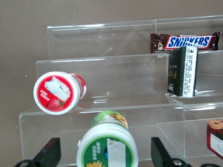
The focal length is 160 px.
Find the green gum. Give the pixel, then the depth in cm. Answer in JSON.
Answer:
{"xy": [107, 152], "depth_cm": 13.1}

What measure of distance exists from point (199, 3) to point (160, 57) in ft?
0.59

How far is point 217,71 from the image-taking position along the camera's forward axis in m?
0.33

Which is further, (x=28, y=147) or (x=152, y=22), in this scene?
(x=152, y=22)

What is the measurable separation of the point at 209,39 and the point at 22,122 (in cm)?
36.3

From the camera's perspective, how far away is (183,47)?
219mm

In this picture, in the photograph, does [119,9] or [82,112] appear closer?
[82,112]

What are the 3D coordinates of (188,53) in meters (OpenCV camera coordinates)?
(0.110, -0.043, 0.217)

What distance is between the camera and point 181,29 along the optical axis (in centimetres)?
35.6

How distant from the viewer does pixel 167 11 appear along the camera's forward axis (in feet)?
1.17

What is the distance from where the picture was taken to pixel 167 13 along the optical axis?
1.165 feet

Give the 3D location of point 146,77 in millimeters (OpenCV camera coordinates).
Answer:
(73, -13, 323)

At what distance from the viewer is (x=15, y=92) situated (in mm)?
365

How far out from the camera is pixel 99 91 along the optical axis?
347 millimetres

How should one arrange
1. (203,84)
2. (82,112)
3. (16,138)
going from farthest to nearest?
(16,138)
(203,84)
(82,112)

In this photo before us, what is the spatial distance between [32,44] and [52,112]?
23.5cm

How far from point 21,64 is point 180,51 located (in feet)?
1.10

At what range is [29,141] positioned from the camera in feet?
0.72
